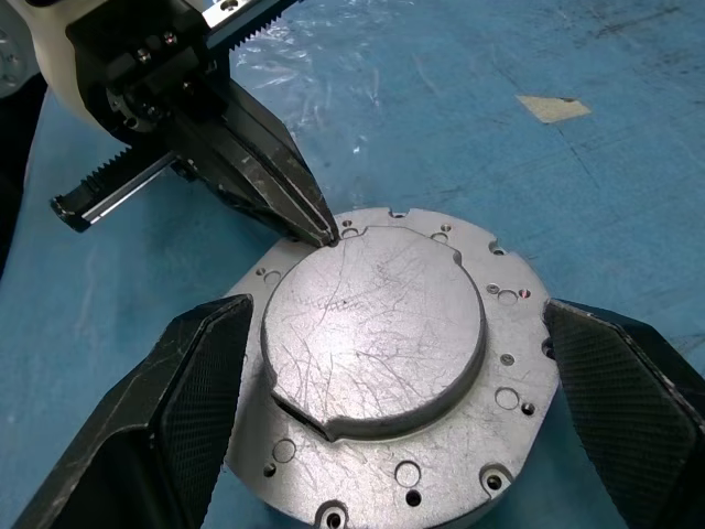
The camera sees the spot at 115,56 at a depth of 12 centimeters.
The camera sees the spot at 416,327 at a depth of 10 centimeters.
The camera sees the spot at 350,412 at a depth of 9 centimeters.
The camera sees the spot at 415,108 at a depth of 23 centimeters.
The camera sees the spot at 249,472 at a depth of 9 centimeters.
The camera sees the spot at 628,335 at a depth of 7 centimeters.
